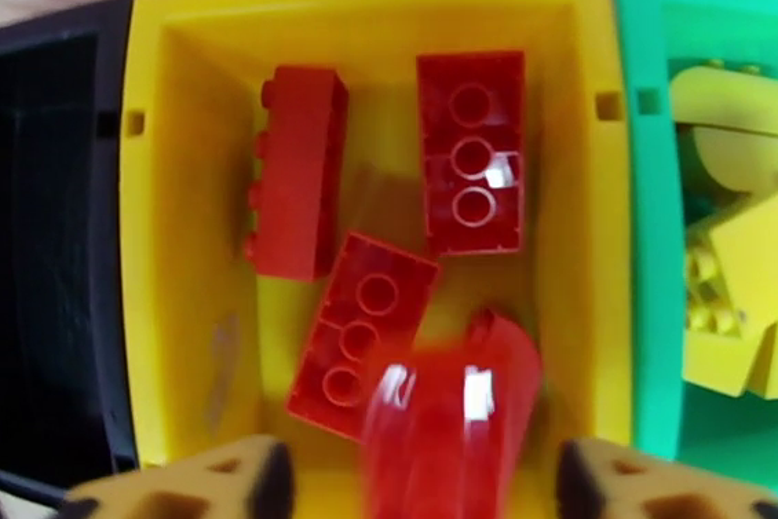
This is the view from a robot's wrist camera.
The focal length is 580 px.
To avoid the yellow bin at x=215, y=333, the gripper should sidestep right.
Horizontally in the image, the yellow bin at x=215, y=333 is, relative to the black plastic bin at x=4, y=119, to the right.
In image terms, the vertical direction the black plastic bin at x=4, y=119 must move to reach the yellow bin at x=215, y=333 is down.
